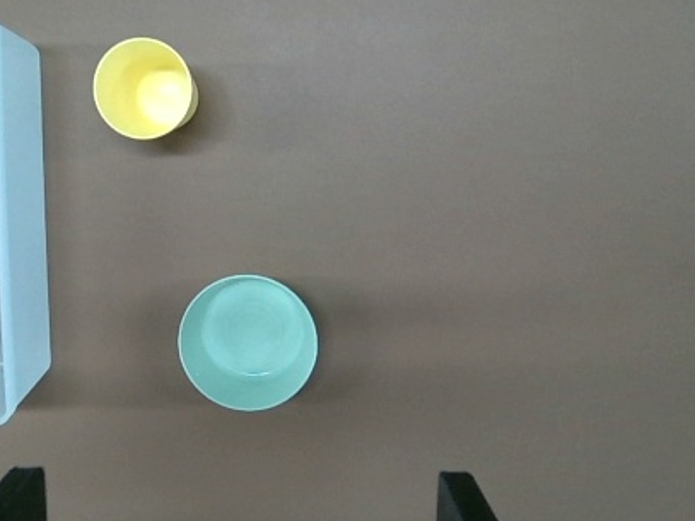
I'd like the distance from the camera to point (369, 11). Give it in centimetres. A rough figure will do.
57

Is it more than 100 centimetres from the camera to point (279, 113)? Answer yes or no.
No

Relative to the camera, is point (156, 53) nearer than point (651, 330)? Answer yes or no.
Yes

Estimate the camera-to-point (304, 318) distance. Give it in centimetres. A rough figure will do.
61

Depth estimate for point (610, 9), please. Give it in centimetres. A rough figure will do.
58

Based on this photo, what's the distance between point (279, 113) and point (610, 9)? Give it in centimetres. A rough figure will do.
30

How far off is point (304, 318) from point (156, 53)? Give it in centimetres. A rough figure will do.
26

